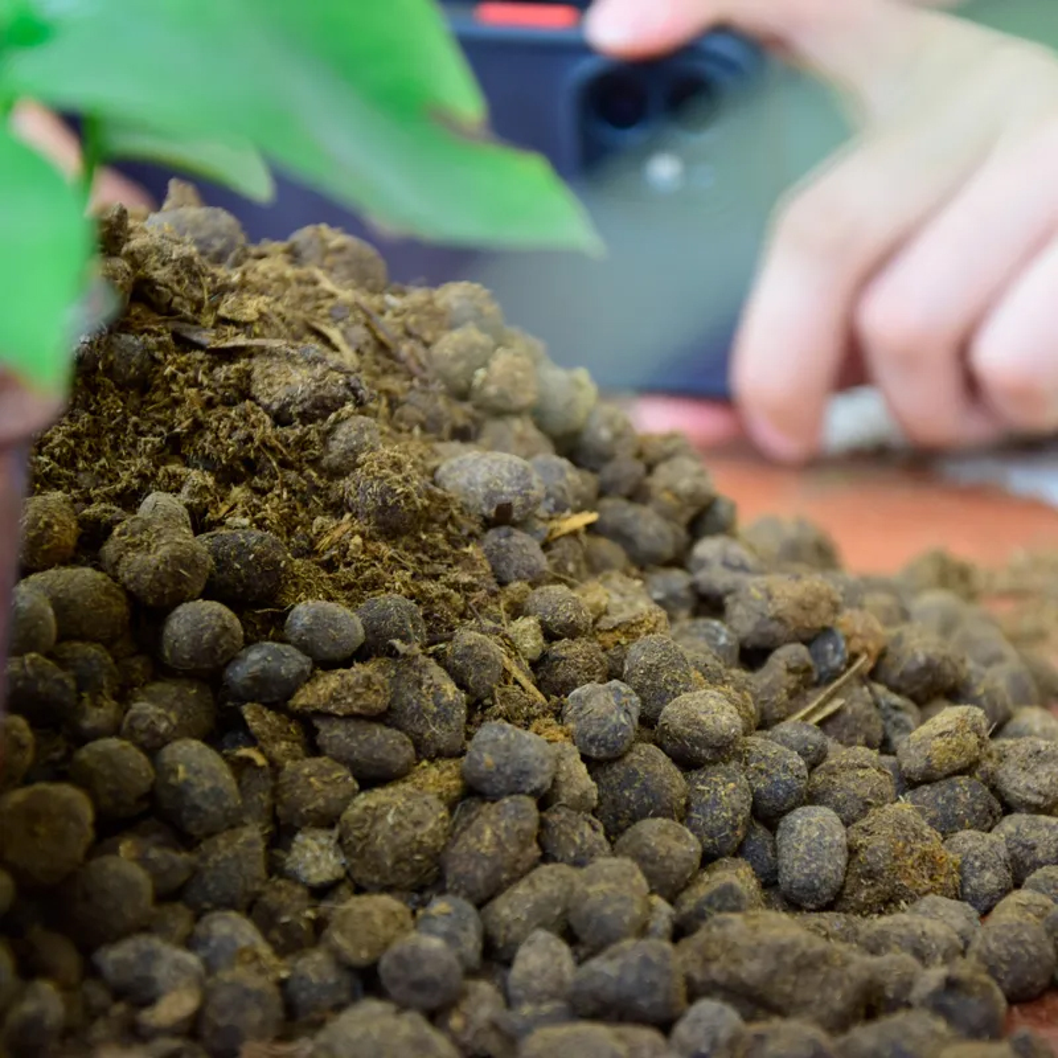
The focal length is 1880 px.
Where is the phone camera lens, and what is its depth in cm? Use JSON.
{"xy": [619, 101], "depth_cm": 39.7}
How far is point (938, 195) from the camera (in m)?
0.391
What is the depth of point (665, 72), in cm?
40.3
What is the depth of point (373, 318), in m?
0.289
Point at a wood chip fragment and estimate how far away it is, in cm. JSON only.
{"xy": [829, 694], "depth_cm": 28.1}
